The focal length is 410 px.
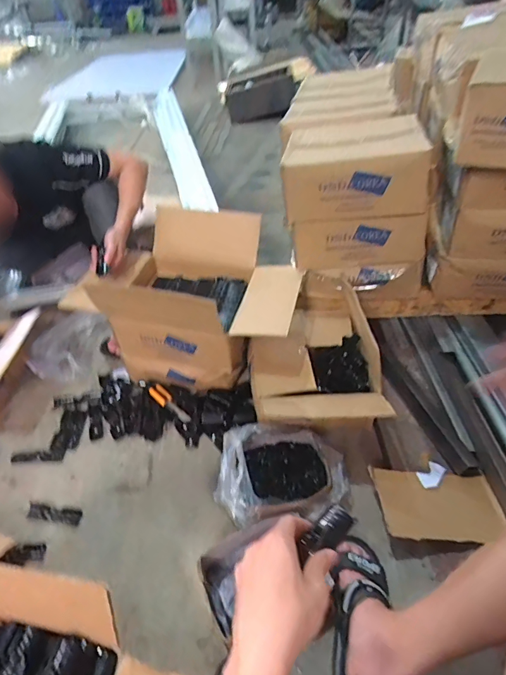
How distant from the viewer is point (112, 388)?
1133mm

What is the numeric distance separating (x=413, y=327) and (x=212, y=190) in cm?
94.9

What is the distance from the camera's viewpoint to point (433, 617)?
592 mm

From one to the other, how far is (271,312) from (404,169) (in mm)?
441

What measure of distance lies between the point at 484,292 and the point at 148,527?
100.5 cm

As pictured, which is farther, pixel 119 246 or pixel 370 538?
pixel 119 246

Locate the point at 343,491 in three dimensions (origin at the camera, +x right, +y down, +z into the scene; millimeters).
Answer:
(188, 319, 846)

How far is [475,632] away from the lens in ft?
1.828

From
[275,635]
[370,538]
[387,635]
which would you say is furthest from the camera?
[370,538]

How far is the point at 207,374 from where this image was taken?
1.036 metres

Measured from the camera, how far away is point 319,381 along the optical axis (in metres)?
0.969

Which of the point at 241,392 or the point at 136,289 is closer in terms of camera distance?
the point at 136,289

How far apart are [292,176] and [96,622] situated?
34.10 inches

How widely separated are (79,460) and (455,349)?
101.6 centimetres

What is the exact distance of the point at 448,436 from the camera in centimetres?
94.9

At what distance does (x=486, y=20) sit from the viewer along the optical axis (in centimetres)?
111.1

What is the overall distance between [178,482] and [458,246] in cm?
85.5

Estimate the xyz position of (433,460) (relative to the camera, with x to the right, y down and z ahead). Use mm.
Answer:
(408, 276, 920)

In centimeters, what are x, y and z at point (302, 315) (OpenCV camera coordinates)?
(13.9, -6.1, 113.9)

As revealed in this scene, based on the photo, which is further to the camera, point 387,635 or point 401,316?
point 401,316

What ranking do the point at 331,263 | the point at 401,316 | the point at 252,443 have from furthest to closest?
the point at 401,316 → the point at 331,263 → the point at 252,443

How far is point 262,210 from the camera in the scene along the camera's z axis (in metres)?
1.702

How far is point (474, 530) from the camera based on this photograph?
793 mm
